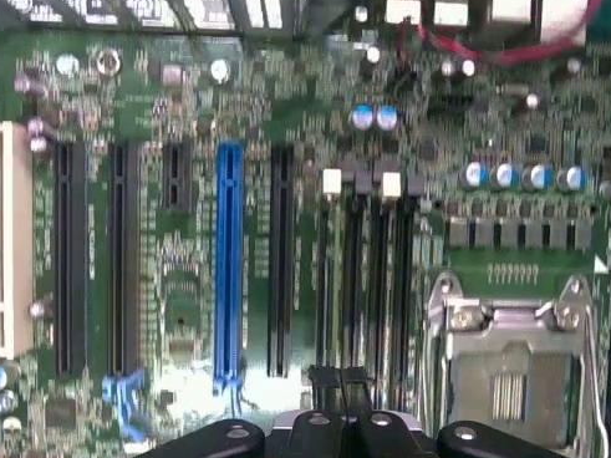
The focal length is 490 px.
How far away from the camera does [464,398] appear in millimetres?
198

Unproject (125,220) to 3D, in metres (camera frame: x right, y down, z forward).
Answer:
(-0.070, -0.003, 0.192)

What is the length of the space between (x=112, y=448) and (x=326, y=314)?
0.335ft

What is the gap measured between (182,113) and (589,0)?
0.153 m

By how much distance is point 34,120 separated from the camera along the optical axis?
18.1cm

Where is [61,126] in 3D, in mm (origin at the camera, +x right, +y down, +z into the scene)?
(-94, -40, 191)

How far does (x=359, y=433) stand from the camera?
4.20 inches

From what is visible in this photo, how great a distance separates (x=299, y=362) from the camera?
0.198 metres

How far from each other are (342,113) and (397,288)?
0.073 metres

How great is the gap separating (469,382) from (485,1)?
0.146 m

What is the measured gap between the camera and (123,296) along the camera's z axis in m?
0.194

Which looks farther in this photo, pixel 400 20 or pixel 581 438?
pixel 581 438

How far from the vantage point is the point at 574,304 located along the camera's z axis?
7.72 inches

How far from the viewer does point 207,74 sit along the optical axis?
0.633 feet

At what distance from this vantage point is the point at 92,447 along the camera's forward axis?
0.197 metres

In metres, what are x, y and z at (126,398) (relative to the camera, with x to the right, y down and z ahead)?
(-0.067, 0.064, 0.184)

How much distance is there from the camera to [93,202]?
19.3 cm

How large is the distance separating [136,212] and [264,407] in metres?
0.093

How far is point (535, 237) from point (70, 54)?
0.644 ft
